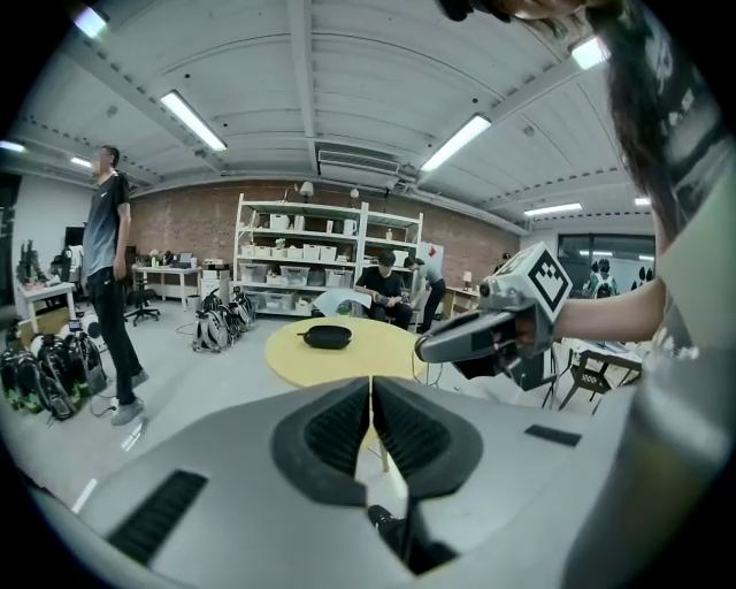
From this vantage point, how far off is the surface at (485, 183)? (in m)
2.64m from the camera.
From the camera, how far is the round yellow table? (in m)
0.48m or so.
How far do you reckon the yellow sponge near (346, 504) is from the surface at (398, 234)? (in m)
There isn't a yellow sponge in this view.
